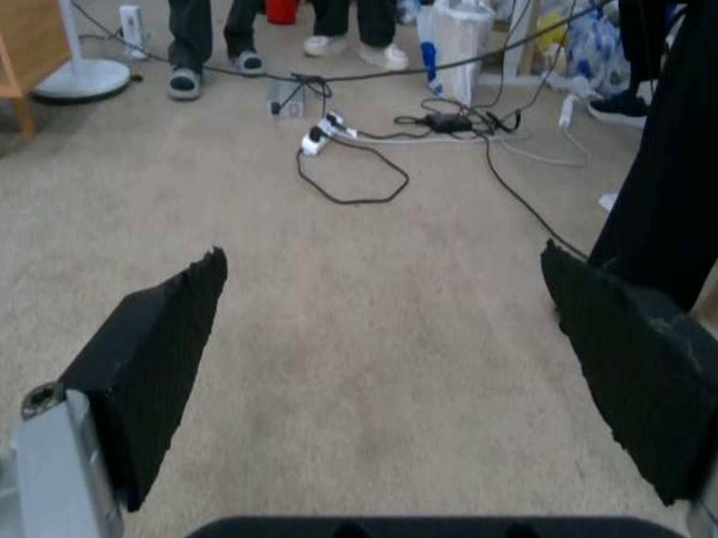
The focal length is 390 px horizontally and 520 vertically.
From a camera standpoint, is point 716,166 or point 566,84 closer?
point 716,166

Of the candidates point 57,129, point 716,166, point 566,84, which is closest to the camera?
point 716,166

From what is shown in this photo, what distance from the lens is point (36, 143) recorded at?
1106 mm

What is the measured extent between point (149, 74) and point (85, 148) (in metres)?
0.571

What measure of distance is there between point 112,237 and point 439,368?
0.726 m

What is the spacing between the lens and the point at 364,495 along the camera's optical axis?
1.695 ft

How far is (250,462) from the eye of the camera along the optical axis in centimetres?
53.3

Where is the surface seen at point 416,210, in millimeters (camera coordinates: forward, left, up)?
(1024, -151, 117)

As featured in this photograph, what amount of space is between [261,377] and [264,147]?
717 millimetres

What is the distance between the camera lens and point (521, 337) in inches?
29.26

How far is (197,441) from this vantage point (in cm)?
54.9

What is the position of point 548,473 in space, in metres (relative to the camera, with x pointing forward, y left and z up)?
(0.563, -0.273, -0.221)

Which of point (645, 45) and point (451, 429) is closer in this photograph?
point (451, 429)

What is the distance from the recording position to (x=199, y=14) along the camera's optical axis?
1454mm

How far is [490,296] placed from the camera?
813mm

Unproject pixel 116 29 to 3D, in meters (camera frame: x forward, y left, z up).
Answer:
(2.063, 1.312, 0.973)

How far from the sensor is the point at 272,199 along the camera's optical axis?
0.997 m

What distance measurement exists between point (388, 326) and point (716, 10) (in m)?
0.598

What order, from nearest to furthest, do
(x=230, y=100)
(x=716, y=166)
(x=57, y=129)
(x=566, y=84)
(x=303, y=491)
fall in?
(x=303, y=491) → (x=716, y=166) → (x=57, y=129) → (x=230, y=100) → (x=566, y=84)

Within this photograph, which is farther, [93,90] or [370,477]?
[93,90]

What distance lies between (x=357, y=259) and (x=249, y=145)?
1.804ft

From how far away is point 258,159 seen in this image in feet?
3.737

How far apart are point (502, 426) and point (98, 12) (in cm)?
279.5
